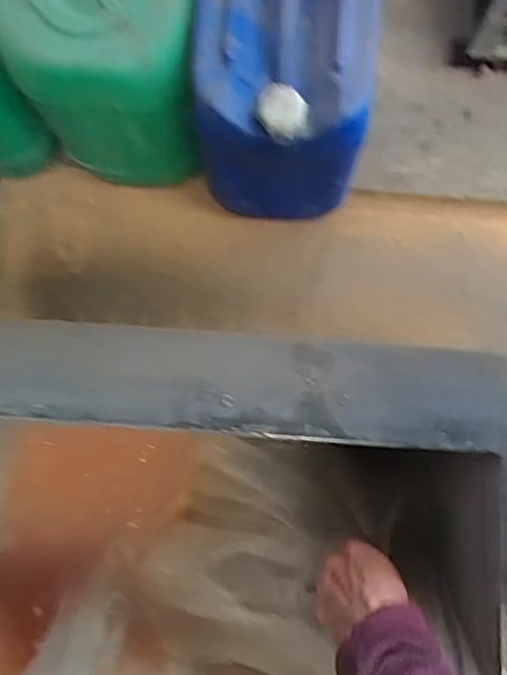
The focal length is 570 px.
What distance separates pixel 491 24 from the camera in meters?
1.198

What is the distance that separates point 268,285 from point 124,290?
1.047 ft

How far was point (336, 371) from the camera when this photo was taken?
0.416m

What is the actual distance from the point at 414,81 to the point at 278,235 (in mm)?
647

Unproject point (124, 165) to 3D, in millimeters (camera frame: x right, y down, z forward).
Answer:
(-242, -325, 1082)

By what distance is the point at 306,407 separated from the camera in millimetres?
411

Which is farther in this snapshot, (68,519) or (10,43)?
(10,43)

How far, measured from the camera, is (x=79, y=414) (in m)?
0.410

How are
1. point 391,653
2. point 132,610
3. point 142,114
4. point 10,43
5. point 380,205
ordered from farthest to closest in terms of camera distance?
point 380,205
point 142,114
point 10,43
point 132,610
point 391,653

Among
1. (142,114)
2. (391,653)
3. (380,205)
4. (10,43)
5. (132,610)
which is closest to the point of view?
(391,653)

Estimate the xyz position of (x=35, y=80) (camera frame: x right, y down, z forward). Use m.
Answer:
(-0.328, -0.389, 0.870)

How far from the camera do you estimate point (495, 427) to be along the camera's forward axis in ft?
1.328

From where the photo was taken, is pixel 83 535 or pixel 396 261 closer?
pixel 83 535

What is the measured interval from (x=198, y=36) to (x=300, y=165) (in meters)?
0.241

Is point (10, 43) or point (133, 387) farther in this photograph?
point (10, 43)

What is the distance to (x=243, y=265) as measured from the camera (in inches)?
47.94

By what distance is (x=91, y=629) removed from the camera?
549 mm

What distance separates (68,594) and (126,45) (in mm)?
743

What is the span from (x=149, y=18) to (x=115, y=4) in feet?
0.191

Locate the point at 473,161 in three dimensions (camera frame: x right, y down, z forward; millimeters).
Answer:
(474, -378, 1202)

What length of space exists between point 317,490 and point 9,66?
75.7 cm

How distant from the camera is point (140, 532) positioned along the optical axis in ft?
2.289

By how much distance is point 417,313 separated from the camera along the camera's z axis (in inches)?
48.74
